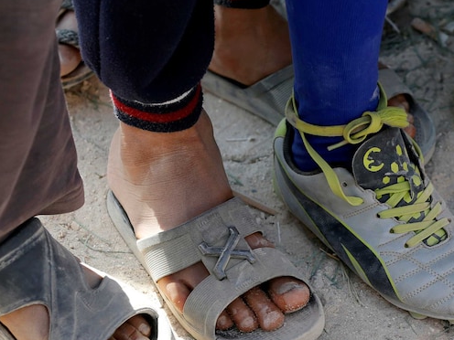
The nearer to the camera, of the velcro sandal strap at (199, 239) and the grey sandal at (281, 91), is the velcro sandal strap.
